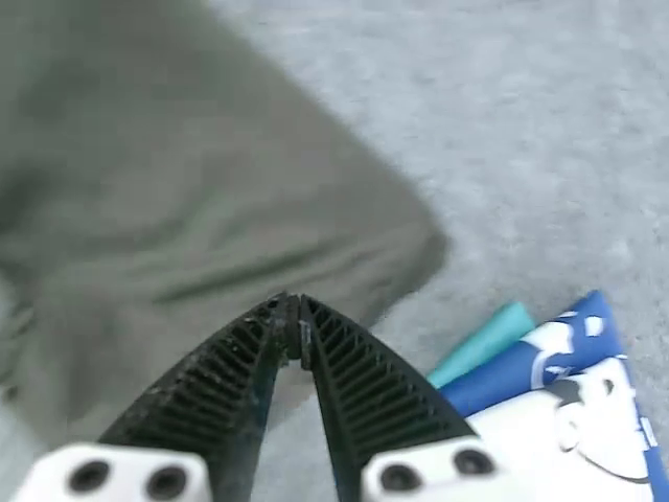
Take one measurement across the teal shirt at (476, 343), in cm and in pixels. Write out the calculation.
True span ≈ 1.5 cm
Edge pixels: (470, 335), (487, 358)
Span in pixels = √((487 − 470)² + (358 − 335)²) = 29 px
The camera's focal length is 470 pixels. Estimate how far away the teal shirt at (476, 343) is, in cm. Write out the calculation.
Depth = focal length × true span ÷ span in pixels = 470 × 1.5 ÷ 29 = 24.3 cm
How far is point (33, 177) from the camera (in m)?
0.221
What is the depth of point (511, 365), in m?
0.247
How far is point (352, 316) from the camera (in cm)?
25.4
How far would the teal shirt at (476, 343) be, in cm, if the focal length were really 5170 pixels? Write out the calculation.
Depth = focal length × true span ÷ span in pixels = 5170 × 1.5 ÷ 29 = 267.4 cm
